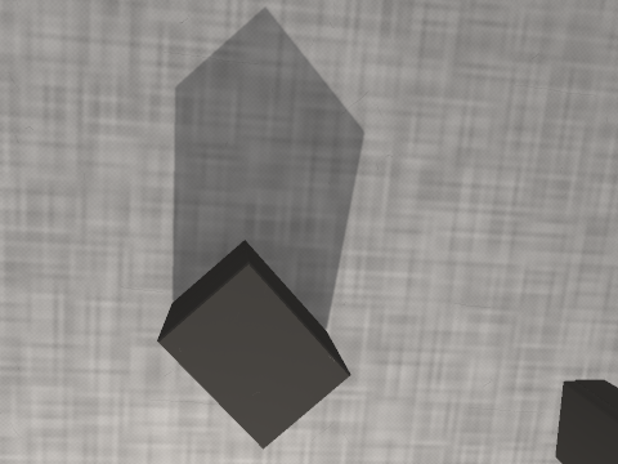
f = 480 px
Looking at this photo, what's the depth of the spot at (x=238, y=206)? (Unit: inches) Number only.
9.5
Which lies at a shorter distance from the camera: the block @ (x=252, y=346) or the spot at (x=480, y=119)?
block @ (x=252, y=346)
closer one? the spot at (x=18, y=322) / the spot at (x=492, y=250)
spot at (x=18, y=322)
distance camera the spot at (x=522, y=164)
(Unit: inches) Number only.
10.4
